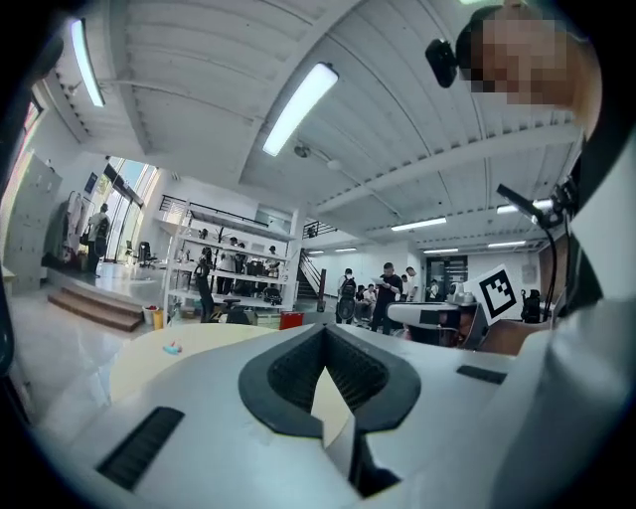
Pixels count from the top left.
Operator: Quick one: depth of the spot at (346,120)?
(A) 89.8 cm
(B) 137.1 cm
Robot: B
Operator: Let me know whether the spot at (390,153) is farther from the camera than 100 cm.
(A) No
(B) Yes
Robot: B
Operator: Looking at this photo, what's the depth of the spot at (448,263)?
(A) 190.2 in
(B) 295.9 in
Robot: A
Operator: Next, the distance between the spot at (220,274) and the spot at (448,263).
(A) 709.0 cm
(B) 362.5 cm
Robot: A
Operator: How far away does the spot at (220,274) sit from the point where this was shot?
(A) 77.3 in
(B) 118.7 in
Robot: A
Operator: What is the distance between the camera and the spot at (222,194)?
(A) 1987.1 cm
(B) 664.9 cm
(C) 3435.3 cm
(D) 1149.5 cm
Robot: B
